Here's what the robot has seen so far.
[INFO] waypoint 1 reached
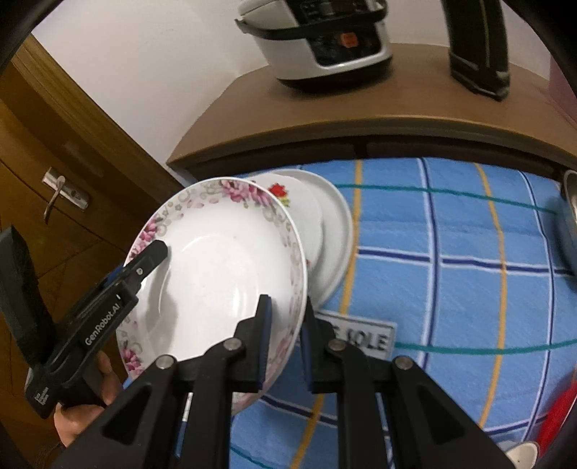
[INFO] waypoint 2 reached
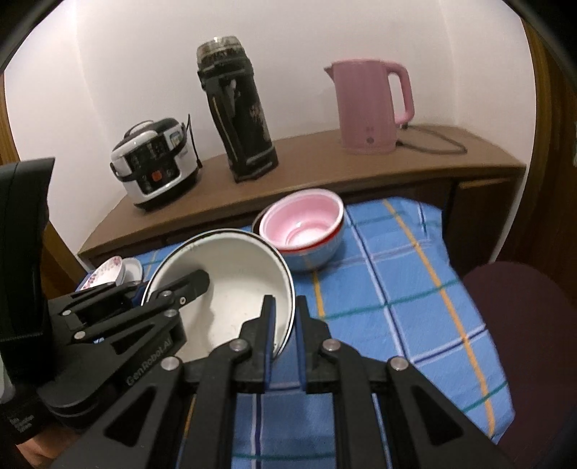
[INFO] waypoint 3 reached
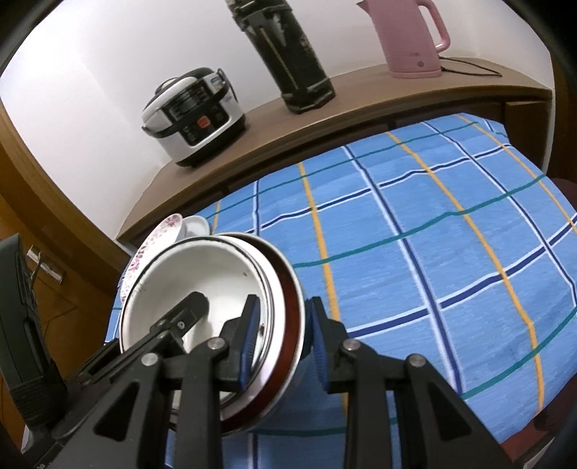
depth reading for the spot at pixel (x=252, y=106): 24.8 inches
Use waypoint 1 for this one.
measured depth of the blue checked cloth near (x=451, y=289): 5.7 inches
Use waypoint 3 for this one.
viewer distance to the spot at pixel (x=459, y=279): 5.4 inches
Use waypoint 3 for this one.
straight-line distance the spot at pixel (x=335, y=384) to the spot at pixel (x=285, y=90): 18.5 inches
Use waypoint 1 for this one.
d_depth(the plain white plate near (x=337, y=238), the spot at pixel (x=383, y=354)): 2.4 inches
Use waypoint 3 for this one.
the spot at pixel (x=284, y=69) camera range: 12.1 inches
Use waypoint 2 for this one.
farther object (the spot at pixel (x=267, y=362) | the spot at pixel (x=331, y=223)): the spot at pixel (x=331, y=223)
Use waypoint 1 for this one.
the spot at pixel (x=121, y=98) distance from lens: 10.3 inches
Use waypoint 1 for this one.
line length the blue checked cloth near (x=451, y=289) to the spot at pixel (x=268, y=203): 6.5 inches
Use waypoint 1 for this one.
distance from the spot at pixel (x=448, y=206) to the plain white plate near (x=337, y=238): 4.9 inches
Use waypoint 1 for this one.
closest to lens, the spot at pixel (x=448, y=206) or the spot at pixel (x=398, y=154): the spot at pixel (x=448, y=206)
